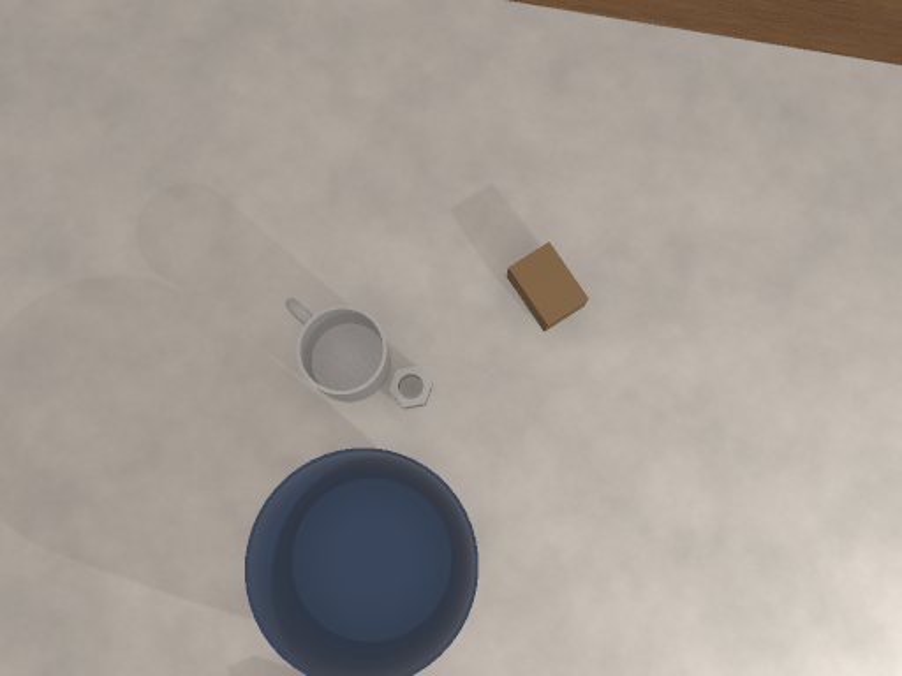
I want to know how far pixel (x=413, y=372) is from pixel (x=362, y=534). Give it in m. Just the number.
0.139
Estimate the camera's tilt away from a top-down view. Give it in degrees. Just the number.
11
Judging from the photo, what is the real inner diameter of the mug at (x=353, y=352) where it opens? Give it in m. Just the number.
0.065
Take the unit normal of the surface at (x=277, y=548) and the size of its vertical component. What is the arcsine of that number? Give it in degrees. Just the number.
17
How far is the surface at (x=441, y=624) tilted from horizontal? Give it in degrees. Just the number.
76
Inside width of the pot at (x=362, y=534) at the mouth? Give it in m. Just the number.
0.164
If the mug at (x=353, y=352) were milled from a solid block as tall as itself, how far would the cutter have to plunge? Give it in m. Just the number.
0.053
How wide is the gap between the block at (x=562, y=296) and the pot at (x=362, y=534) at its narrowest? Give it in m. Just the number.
0.156
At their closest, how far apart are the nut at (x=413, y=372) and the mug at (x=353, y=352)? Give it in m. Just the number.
0.006
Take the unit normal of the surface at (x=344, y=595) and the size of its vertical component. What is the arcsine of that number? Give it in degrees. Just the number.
90
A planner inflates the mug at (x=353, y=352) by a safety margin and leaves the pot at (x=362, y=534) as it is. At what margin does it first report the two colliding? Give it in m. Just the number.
0.045
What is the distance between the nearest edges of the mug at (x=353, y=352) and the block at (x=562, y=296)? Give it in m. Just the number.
0.117
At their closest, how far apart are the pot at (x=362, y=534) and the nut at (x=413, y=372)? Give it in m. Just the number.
0.048
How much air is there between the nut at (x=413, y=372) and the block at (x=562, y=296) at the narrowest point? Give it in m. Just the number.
0.104
